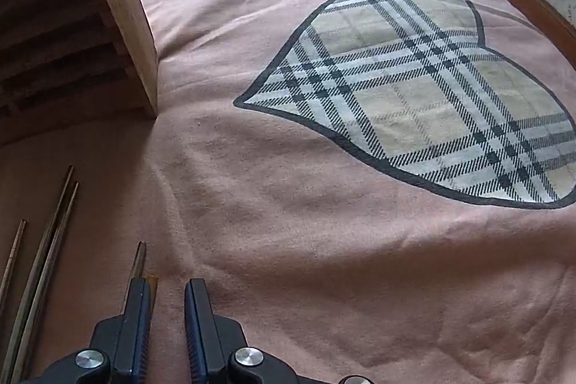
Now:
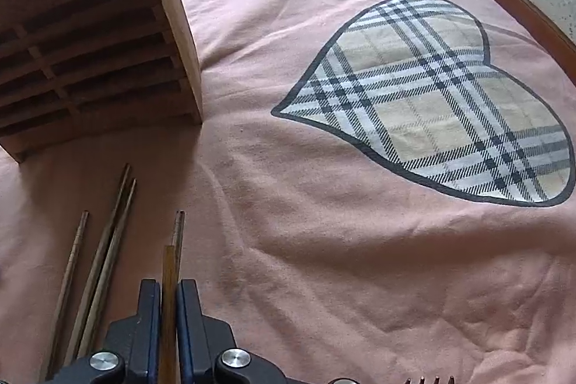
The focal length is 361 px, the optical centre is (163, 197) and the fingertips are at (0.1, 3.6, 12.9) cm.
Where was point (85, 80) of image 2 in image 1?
[22, 73]
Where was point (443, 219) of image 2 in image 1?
[439, 227]
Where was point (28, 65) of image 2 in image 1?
out of view
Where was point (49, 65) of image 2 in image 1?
out of view
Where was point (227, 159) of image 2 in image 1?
[180, 157]
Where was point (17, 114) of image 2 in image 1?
out of view
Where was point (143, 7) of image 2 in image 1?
out of view
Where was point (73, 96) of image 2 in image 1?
[12, 91]
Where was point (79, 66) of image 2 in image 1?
[14, 57]
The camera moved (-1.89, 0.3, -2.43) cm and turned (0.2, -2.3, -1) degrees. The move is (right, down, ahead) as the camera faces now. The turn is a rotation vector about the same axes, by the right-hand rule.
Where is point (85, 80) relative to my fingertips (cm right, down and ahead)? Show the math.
Same point in image 1: (22, 73)
Lens distortion: too large to triangulate
Estimated depth: about 18.9 cm
Right of the camera: about -4.3 cm
Down from the camera: about -6.5 cm
Offset = (right, down, depth) - fingertips = (-4.3, -6.5, 18.9) - (0.1, 3.6, 12.9) = (-4.4, -10.1, 6.0) cm
Is that point where the fingertips would close? no
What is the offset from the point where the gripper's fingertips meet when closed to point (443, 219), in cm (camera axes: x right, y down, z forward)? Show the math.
Same point in image 1: (439, 227)
Lens distortion: too large to triangulate
Estimated depth: about 12.1 cm
Right of the camera: about 12.1 cm
Down from the camera: about 1.0 cm
Offset = (right, down, depth) - fingertips = (12.1, 1.0, 12.1) - (0.1, 3.6, 12.9) = (12.0, -2.6, -0.8) cm
Is that point where the fingertips would close? no
